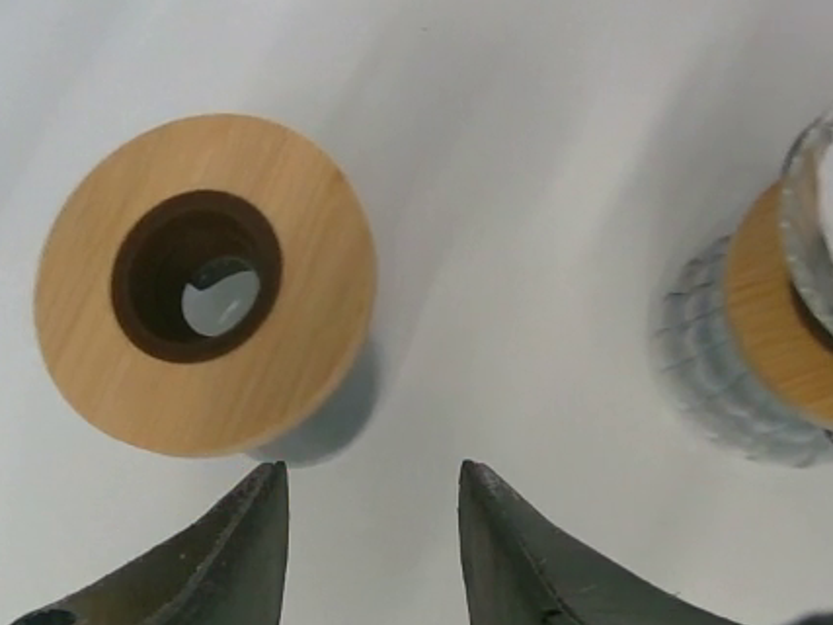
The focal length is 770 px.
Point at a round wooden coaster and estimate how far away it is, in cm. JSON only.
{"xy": [201, 194], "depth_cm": 25.9}
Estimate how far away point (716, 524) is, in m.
0.337
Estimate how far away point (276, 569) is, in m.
0.132
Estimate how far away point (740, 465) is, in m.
0.340
